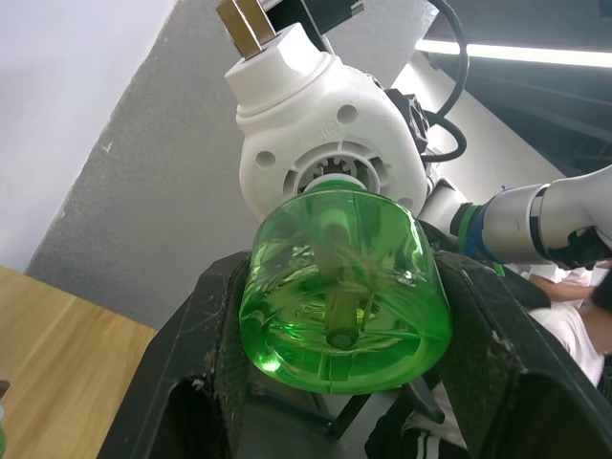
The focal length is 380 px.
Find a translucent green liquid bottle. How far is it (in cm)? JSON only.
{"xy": [345, 306], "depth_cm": 7.3}
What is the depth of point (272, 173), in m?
0.117
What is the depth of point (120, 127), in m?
0.558
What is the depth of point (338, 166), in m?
0.118
